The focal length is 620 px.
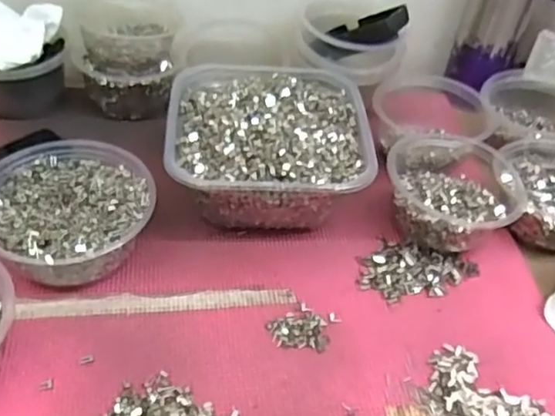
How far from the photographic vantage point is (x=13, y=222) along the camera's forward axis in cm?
47.1

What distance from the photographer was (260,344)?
46.2cm

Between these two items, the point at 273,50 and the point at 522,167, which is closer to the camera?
the point at 522,167

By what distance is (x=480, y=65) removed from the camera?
2.265 ft

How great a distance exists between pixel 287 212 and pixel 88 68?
26.4cm

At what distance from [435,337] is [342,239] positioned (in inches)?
4.63

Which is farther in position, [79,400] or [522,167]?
[522,167]

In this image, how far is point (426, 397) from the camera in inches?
17.34

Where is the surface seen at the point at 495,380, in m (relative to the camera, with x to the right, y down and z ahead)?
(0.160, 0.127, 0.457)

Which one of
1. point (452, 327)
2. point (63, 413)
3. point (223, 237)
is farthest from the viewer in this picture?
point (223, 237)

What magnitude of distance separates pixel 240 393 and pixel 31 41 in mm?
388

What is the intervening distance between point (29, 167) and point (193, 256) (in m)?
0.15

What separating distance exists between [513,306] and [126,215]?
1.047 ft

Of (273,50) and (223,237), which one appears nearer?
(223,237)

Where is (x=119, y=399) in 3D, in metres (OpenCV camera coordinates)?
(-0.108, 0.131, 0.422)

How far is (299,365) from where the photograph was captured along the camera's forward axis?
17.72 inches

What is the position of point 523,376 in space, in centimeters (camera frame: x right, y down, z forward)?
(18.2, 12.5, 46.0)

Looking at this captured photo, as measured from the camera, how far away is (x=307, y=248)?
21.07 inches

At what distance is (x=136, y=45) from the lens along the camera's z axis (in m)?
0.61

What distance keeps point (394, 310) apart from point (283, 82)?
23.3 cm

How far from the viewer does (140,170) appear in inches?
19.90

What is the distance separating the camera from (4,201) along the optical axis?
1.584ft

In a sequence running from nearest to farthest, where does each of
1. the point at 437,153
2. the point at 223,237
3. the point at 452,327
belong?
the point at 452,327, the point at 223,237, the point at 437,153
